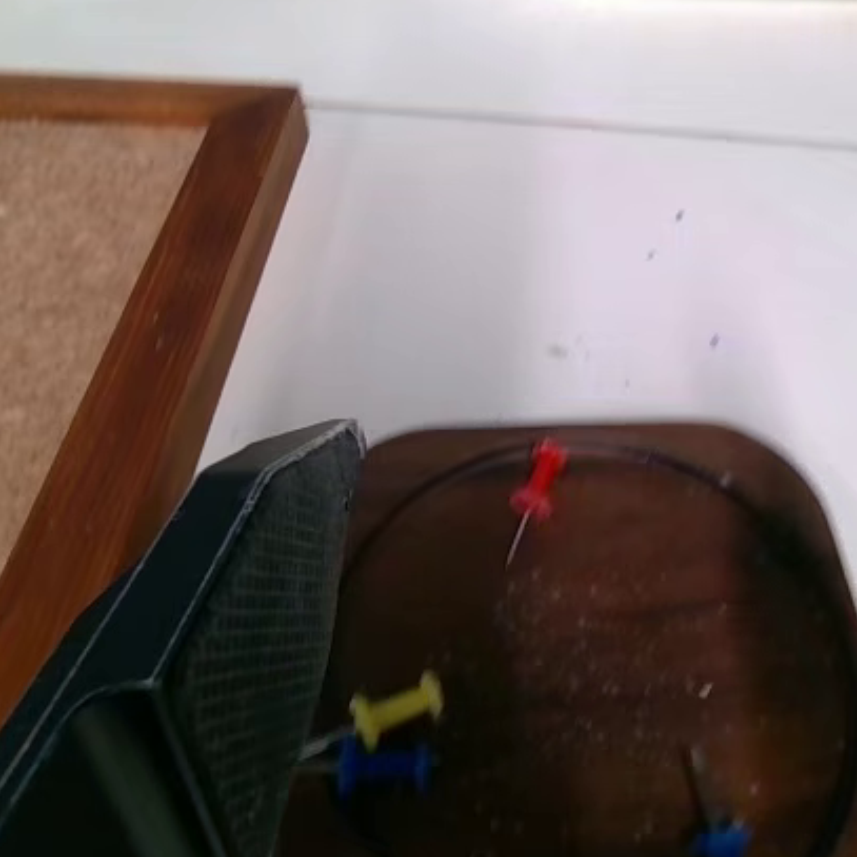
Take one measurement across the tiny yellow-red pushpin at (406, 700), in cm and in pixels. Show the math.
True span: about 1.5 cm
Edge pixels: (354, 727), (439, 685)
Span in the image = sqrt((439 - 354)^2 + (727 - 685)^2) = 95 px
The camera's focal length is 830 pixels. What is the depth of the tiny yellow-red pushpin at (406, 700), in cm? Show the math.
Distance = focal length * true span / span in the image = 830 * 1.5 / 95 = 13.1 cm
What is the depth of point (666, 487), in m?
0.164
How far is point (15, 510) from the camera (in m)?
0.148
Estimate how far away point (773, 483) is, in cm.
16.7
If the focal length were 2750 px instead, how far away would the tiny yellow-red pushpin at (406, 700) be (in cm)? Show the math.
Distance = focal length * true span / span in the image = 2750 * 1.5 / 95 = 43.4 cm
